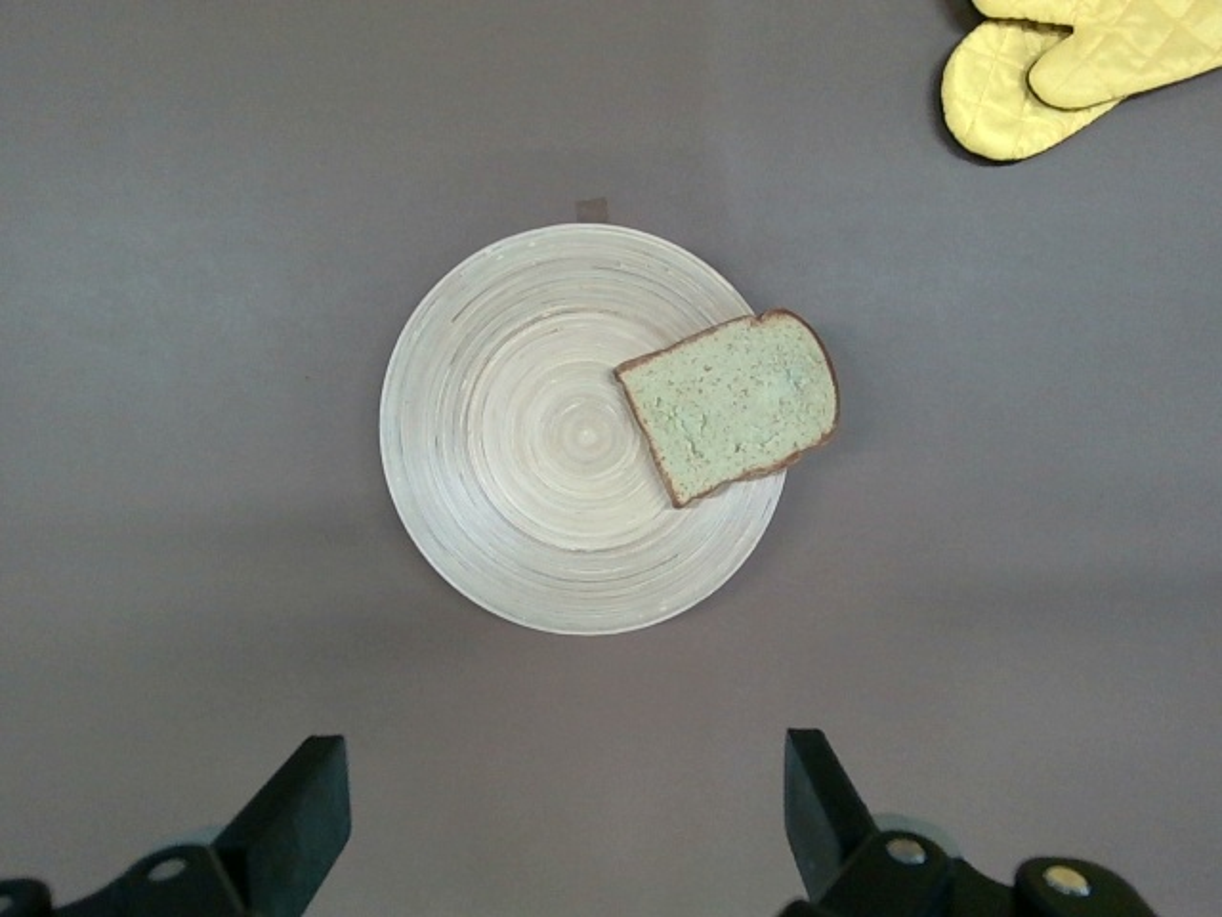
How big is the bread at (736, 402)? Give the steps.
True span ≈ 14.1 cm
Opposite edges: (645, 440), (831, 363)
Span in pixels = sqrt((831 - 645)^2 + (440 - 363)^2) = 201 px
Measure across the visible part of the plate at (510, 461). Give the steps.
True span ≈ 30.2 cm
Opposite edges: (534, 229), (614, 632)
Span in pixels = sqrt((614 - 534)^2 + (632 - 229)^2) = 411 px
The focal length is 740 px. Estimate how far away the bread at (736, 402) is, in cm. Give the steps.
Depth = focal length * true span / span in pixels = 740 * 14.1 / 201 = 51.9 cm
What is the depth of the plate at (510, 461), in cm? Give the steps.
Depth = focal length * true span / span in pixels = 740 * 30.2 / 411 = 54.4 cm
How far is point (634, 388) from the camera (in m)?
0.54
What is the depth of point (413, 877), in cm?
62.2
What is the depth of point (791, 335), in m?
0.51
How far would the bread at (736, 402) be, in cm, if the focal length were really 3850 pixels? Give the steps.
Depth = focal length * true span / span in pixels = 3850 * 14.1 / 201 = 270.1 cm
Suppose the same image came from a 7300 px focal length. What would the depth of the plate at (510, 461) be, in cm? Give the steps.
Depth = focal length * true span / span in pixels = 7300 * 30.2 / 411 = 536.4 cm
